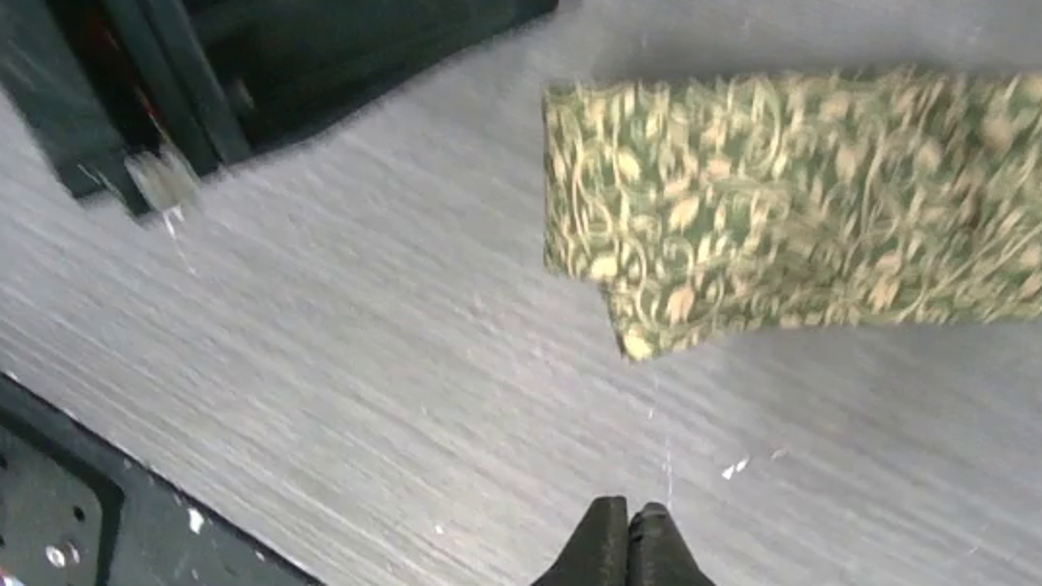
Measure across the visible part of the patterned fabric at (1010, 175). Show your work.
Real size ≈ 4.7 cm
Opposite edges: (1008, 76), (1014, 317)
Apparent size = √((1014 − 1008)² + (317 − 76)²) = 241 px
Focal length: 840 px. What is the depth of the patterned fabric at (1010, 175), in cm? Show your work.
Depth = focal length × real size ÷ apparent size = 840 × 4.7 ÷ 241 = 16.4 cm
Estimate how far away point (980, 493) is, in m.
0.193
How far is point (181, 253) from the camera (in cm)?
26.0
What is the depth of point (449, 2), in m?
0.165
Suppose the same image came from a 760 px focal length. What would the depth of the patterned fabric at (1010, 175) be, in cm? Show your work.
Depth = focal length × real size ÷ apparent size = 760 × 4.7 ÷ 241 = 14.8 cm
